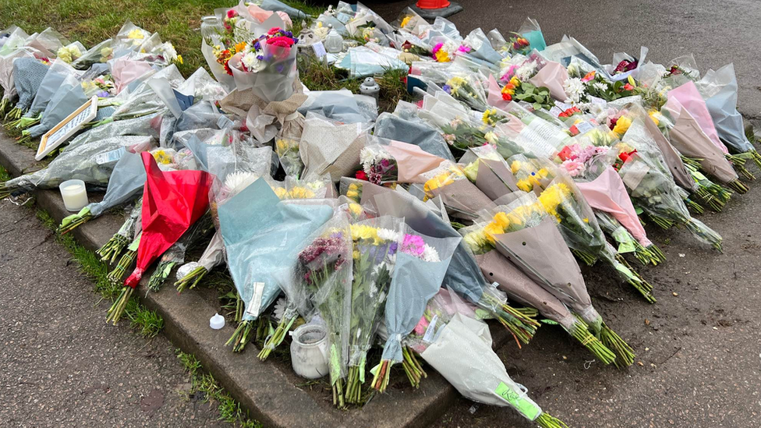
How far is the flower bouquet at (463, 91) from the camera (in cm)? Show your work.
Edge pixels: (446, 81), (489, 107)
True size ~ 34.3 cm
Apparent size = sqrt((489 - 446)**2 + (107 - 81)**2) = 50 px
Focal length ~ 550 px
Depth = focal length * true size / apparent size = 550 * 34.3 / 50 = 377.3 cm
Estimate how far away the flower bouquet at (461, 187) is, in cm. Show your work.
Edge pixels: (431, 170), (477, 218)
True size ~ 32.2 cm
Apparent size = sqrt((477 - 431)**2 + (218 - 170)**2) = 66 px
Depth = focal length * true size / apparent size = 550 * 32.2 / 66 = 268.3 cm
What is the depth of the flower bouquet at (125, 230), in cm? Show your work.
Edge pixels: (141, 199), (98, 254)
True size ~ 34.5 cm
Apparent size = sqrt((141 - 98)**2 + (254 - 199)**2) = 70 px
Depth = focal length * true size / apparent size = 550 * 34.5 / 70 = 271.1 cm
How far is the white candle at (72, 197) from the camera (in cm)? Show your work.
Edge pixels: (69, 179), (78, 211)
True size ~ 18.0 cm
Apparent size = sqrt((78 - 69)**2 + (211 - 179)**2) = 33 px
Depth = focal length * true size / apparent size = 550 * 18.0 / 33 = 300.0 cm
